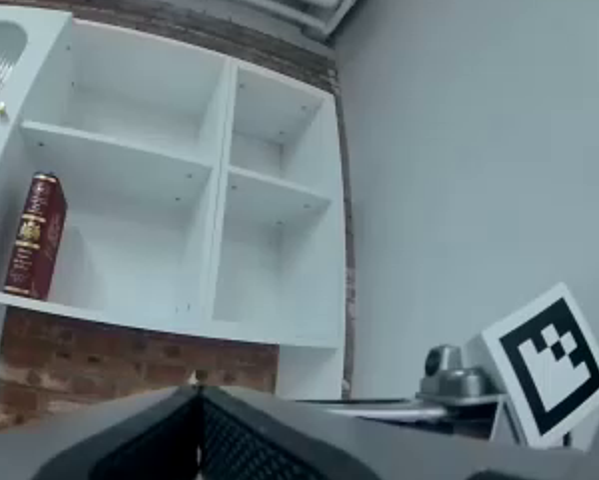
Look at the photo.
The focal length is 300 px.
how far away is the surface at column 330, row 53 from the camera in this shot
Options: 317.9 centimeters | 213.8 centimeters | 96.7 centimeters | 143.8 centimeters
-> 143.8 centimeters
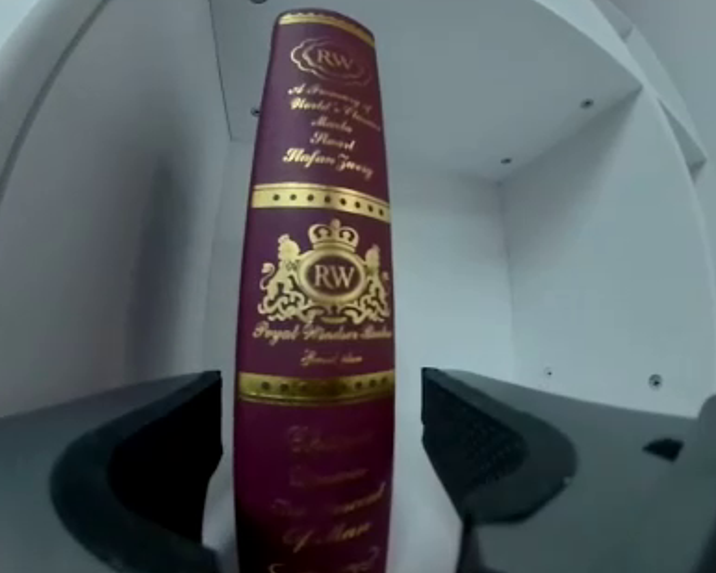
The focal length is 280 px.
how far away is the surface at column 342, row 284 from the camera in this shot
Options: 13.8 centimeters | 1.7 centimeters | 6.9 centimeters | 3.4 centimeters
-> 6.9 centimeters
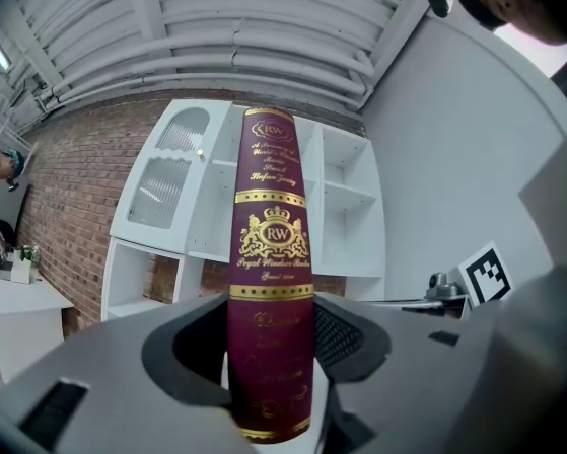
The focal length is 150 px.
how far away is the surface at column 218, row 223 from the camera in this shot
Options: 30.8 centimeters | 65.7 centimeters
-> 65.7 centimeters
